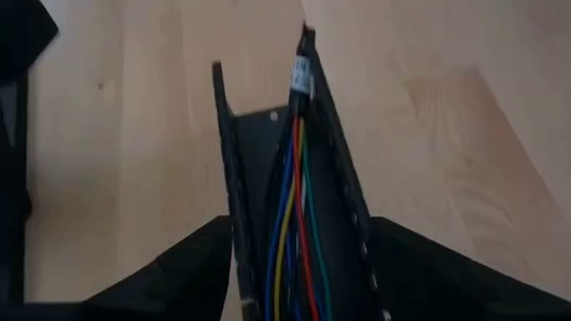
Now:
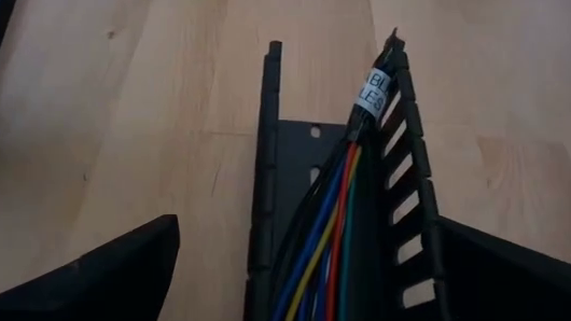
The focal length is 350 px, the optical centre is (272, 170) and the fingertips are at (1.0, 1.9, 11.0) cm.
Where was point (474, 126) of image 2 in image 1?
[401, 72]
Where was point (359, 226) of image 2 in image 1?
[319, 179]
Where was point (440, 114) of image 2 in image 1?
[371, 71]
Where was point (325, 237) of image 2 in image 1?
[291, 199]
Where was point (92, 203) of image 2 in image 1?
[124, 216]
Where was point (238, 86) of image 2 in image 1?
[207, 97]
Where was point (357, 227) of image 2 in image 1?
[316, 181]
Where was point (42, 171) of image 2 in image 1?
[83, 204]
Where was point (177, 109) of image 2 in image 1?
[166, 128]
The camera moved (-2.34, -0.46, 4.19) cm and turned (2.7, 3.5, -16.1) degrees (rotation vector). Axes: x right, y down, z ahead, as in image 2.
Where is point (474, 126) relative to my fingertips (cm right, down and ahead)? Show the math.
Same point in image 1: (401, 72)
Lens distortion: small
Without the rotation = (401, 72) rotated by (-2.7, -3.5, 16.1) degrees = (395, 127)
Parallax in x = 395 − 474 = -79 px
Pixels from centre = 395 − 272 = 123 px
Depth = (focal length × move right − pixels from centre × move ahead) ÷ parallax = (350 × (-2.34) − 123 × 4.19) ÷ (-79) = (-819 − 515.37) ÷ (-79) = -1334.37 ÷ (-79) = 16.9 cm
Right of the camera = (x − centre x) × depth ÷ focal length = (474 − 272) × 16.9 ÷ 350 = 9.8 cm
Down from the camera = (y − centre y) × depth ÷ focal length = (126 − 170) × 16.9 ÷ 350 = -2.1 cm
Offset = (right, down, depth) − fingertips = (9.8, -2.1, 16.9) − (1.0, 1.9, 11.0) = (8.8, -4.0, 5.9) cm
Between the fingers? no
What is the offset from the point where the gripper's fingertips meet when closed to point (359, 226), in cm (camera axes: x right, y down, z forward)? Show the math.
Same point in image 1: (319, 179)
Lens distortion: small
Without the rotation = (319, 179) rotated by (-2.7, -3.5, 16.1) degrees = (291, 205)
Parallax in x = 291 − 359 = -68 px
Pixels from centre = 291 − 272 = 19 px
Depth = (focal length × move right − pixels from centre × move ahead) ÷ parallax = (350 × (-2.34) − 19 × 4.19) ÷ (-68) = (-819 − 79.61) ÷ (-68) = -898.61 ÷ (-68) = 13.2 cm
Right of the camera = (x − centre x) × depth ÷ focal length = (359 − 272) × 13.2 ÷ 350 = 3.3 cm
Down from the camera = (y − centre y) × depth ÷ focal length = (226 − 170) × 13.2 ÷ 350 = 2.1 cm
Offset = (right, down, depth) − fingertips = (3.3, 2.1, 13.2) − (1.0, 1.9, 11.0) = (2.3, 0.2, 2.2) cm
Between the fingers? no
